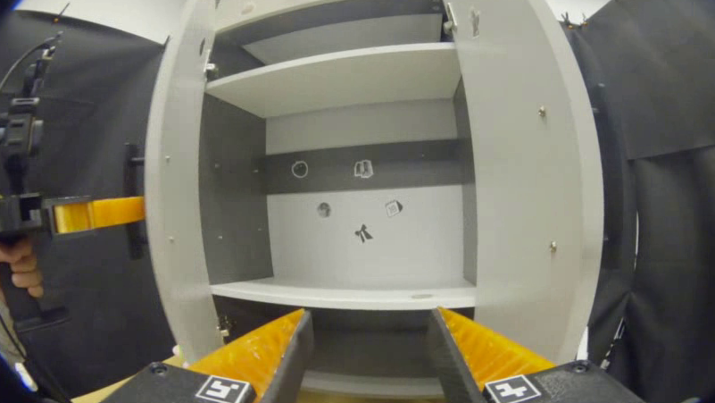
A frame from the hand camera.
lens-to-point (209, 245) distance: 422 mm
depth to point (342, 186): 595 mm
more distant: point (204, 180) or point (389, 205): Point (389, 205)
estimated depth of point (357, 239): 590 mm
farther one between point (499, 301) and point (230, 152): Point (230, 152)
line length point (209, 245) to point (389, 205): 354 mm
